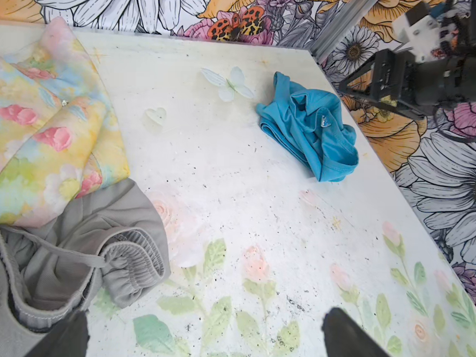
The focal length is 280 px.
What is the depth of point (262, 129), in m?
0.540
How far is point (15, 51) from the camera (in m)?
0.398
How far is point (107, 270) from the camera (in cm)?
30.1
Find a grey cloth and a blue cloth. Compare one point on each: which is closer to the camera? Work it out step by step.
Grey cloth: pixel (1, 279), depth ≈ 22.7 cm
Blue cloth: pixel (302, 119), depth ≈ 51.9 cm
Comparison: 22.7 < 51.9
Closer to the camera: grey cloth
